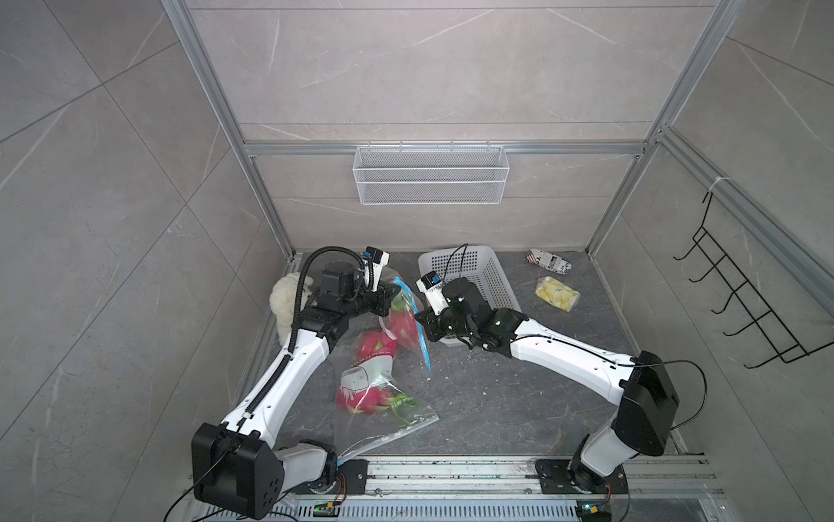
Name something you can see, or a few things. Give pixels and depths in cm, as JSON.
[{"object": "white red toy car", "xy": [549, 261], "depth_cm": 115.1}, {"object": "black wire hook rack", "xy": [704, 238], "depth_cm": 77.1}]
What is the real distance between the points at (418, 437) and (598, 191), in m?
0.964
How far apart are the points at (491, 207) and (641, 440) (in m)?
0.821
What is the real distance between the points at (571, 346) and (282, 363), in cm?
45.5
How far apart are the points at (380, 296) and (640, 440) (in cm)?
50.6
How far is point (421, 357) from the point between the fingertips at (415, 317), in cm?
10.3
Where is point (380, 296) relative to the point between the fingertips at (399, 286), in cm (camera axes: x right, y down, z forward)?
-3.4, 1.9, -9.9
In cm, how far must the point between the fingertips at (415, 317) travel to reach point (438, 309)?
11.5
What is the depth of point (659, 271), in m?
0.940
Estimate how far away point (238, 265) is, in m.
0.956
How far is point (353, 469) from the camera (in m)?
0.761
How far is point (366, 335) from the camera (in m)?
0.898
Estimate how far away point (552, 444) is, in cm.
79.7
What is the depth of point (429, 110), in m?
0.868
